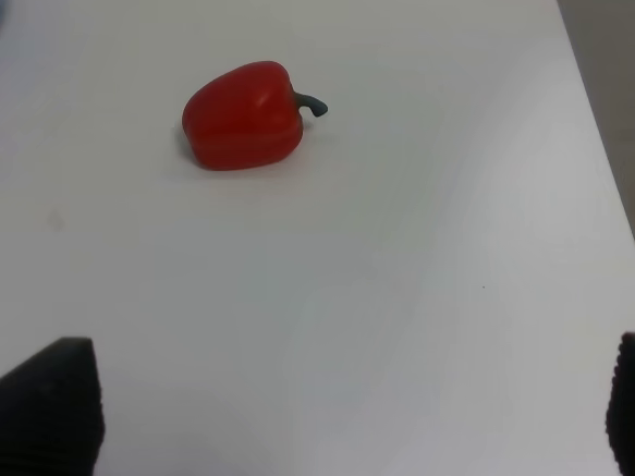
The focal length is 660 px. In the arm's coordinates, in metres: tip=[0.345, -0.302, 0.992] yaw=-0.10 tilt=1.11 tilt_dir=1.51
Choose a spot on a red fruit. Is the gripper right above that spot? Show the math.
Red fruit: at (241, 121)
Going straight down, the gripper lands: below the picture
Offset right in the picture ≈ -0.082 m
Offset up in the picture ≈ 0.295 m
Picture right, in the arm's axes = (cos(yaw), sin(yaw)) = (cos(-0.10), sin(-0.10)) = (0.995, -0.100)
Picture up, in the arm's axes = (-sin(yaw), cos(yaw)) = (0.100, 0.995)
Move = offset right × picture right + offset up × picture up = -0.082 × (0.995, -0.100) + 0.295 × (0.100, 0.995) = (-0.052, 0.302) m
Goal = tip + move = (0.345, -0.302) + (-0.052, 0.302) = (0.293, 0.000) m
Distance to move = √((-0.052)² + 0.302²) = 0.306 m
Lined up (within 0.02 m)? 0.306 ≥ 0.02, so no
